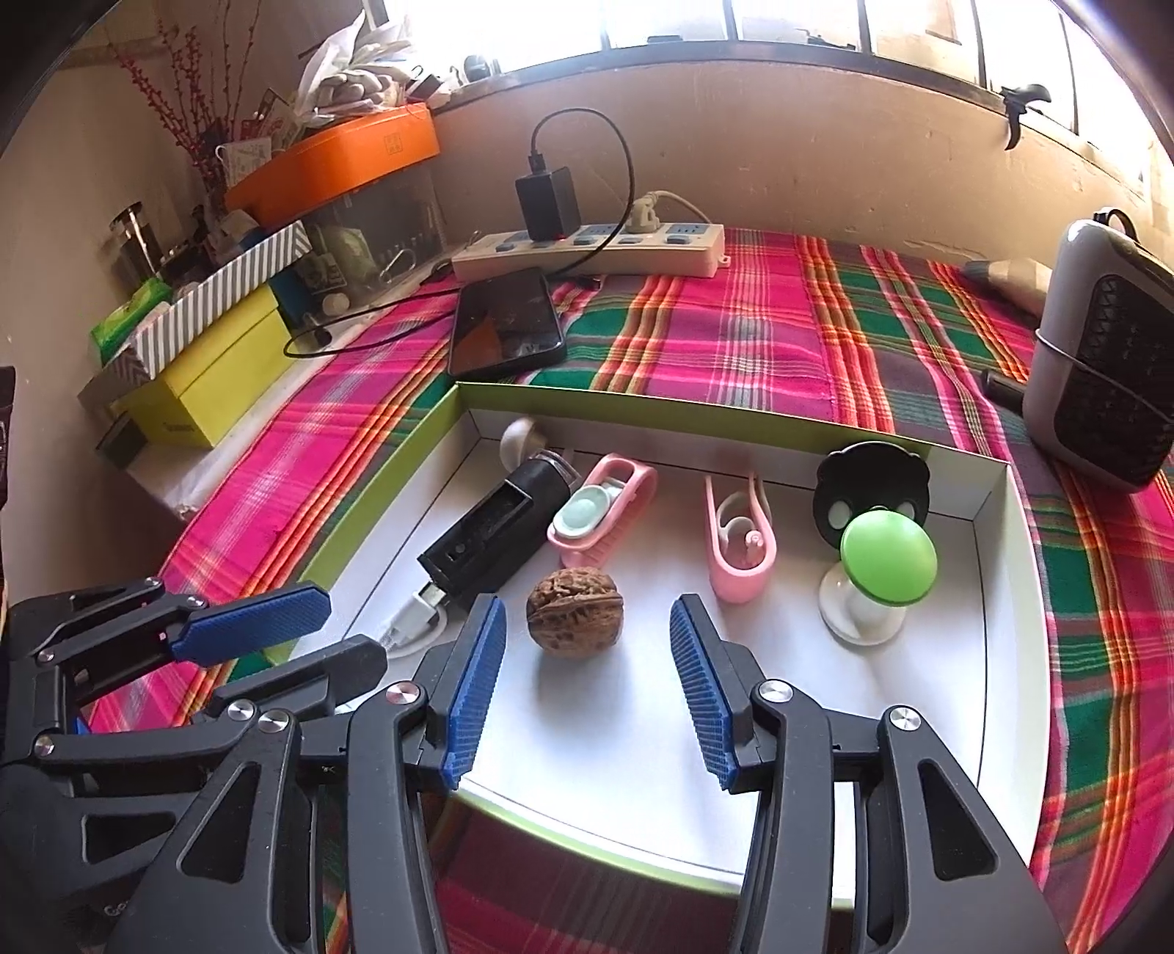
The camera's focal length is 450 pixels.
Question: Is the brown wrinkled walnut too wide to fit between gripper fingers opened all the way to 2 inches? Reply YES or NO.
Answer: NO

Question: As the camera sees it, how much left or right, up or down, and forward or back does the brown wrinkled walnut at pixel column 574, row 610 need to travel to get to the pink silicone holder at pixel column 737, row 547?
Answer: right 2.1 inches, up 0.6 inches, forward 0.6 inches

